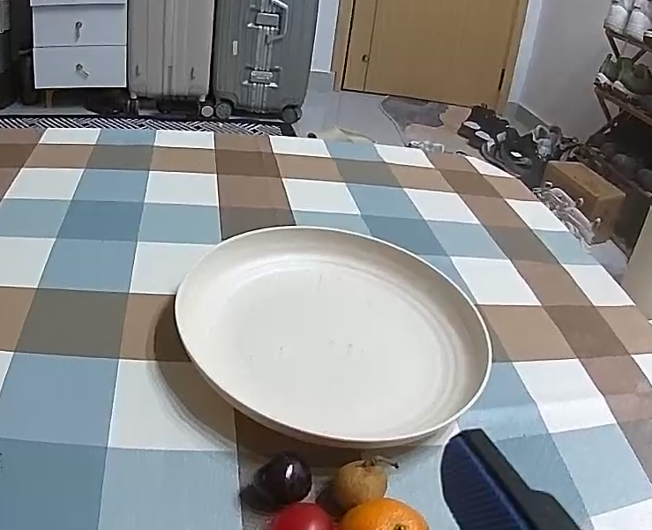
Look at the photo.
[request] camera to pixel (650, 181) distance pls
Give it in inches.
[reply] roughly 72 in
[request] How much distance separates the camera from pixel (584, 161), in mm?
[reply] roughly 2226 mm
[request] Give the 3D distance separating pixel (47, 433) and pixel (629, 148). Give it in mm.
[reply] roughly 2420 mm
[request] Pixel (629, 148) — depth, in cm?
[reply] roughly 208 cm
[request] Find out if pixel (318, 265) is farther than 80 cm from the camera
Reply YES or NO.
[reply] NO
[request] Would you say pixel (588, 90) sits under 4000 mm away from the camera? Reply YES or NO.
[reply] YES
